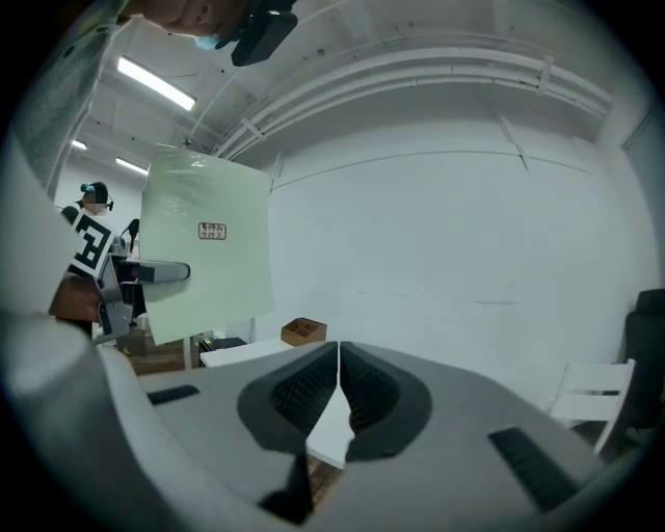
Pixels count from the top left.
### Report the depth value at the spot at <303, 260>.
51.0 inches from the camera.

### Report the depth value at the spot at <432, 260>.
34.1 inches from the camera.

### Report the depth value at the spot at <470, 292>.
29.0 inches from the camera.

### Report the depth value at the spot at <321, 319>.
44.5 inches from the camera.

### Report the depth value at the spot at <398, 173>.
41.4 inches from the camera.

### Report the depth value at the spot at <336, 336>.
41.7 inches from the camera.

